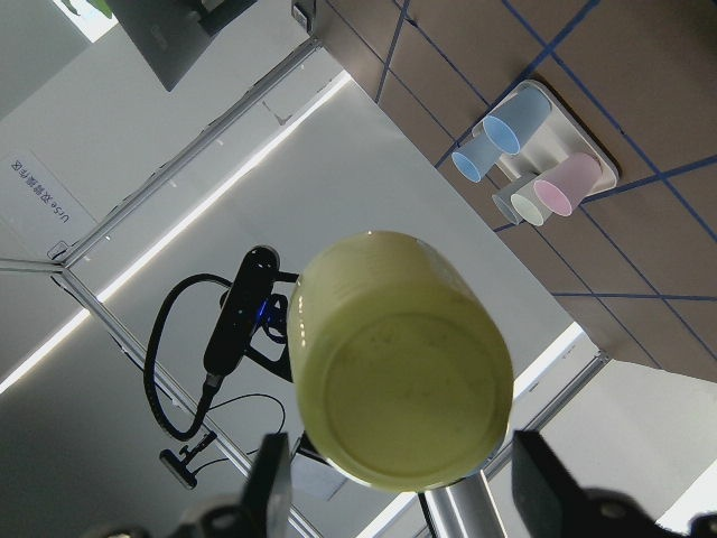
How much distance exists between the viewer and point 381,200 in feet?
8.693

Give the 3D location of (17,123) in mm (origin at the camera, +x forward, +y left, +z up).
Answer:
(2569, 1703, 720)

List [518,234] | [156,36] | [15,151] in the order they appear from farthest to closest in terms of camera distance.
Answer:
[15,151]
[518,234]
[156,36]

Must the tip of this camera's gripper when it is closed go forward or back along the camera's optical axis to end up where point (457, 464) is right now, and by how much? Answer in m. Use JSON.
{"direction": "forward", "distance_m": 0.026}

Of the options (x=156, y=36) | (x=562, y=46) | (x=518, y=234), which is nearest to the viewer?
(x=562, y=46)

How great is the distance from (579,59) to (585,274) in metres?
0.606

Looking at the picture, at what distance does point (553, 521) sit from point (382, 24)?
3.552 ft

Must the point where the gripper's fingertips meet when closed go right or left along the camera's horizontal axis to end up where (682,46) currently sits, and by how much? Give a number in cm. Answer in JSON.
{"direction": "right", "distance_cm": 33.1}

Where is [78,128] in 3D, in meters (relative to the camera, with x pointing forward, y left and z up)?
(2.593, 1.406, 0.702)

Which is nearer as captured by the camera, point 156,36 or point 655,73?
point 655,73

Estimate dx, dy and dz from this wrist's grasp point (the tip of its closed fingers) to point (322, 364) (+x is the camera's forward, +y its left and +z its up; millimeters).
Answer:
(38, 27, 21)

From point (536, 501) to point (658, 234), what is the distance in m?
0.840

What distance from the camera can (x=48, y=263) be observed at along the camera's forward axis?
1340 millimetres

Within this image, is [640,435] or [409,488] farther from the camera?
[640,435]

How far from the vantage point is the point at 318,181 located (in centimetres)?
262.3

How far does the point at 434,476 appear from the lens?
7.31 inches

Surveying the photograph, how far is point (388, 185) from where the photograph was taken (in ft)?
8.703

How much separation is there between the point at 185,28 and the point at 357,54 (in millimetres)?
399

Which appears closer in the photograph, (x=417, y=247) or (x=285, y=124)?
(x=417, y=247)

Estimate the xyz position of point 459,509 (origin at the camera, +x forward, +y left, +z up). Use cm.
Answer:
(54.4, -10.3, -25.1)

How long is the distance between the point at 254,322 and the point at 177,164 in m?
1.132

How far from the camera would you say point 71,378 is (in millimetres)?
2558

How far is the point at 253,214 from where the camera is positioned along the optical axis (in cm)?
260.0

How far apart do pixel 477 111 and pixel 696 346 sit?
2.067 feet

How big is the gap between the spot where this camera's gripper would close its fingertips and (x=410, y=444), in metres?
0.028

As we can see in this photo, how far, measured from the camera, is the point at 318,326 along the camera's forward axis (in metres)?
0.205

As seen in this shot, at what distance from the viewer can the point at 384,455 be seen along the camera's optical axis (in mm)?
185
